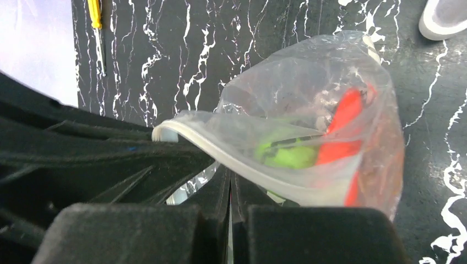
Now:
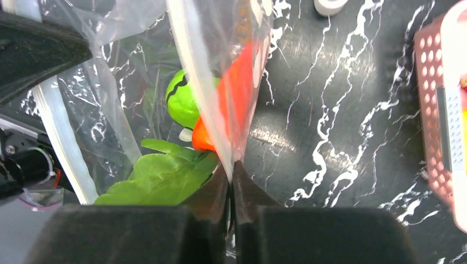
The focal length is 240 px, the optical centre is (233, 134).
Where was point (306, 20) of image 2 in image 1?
[408, 49]
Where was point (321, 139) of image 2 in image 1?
[452, 194]
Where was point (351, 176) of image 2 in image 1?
out of view
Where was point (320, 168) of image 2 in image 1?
[457, 233]
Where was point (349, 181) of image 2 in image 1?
out of view
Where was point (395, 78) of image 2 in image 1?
out of view
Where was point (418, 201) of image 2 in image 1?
out of view
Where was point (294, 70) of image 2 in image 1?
[399, 110]
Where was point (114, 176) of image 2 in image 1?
hidden
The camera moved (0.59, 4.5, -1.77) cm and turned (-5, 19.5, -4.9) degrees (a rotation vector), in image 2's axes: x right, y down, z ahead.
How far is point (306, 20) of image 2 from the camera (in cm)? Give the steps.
Same point in image 1: (408, 49)
Lens distortion: small
Corrected for the turn = (408, 49) rotated by (5, -19.5, 4.9) degrees = (314, 51)
Disparity in y = 51 - 20 = 31 px
Pixels from centre = 51 - 134 = -83 px
Depth = (focal length * move down - pixels from centre * move ahead) / disparity = (240 * 4.5 - (-83) * (-1.77)) / 31 = (1080 - 146.91) / 31 = 933.09 / 31 = 30.1 cm
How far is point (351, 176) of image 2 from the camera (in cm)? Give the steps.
Same point in image 1: out of view, so can't triangulate
Depth: about 32.0 cm
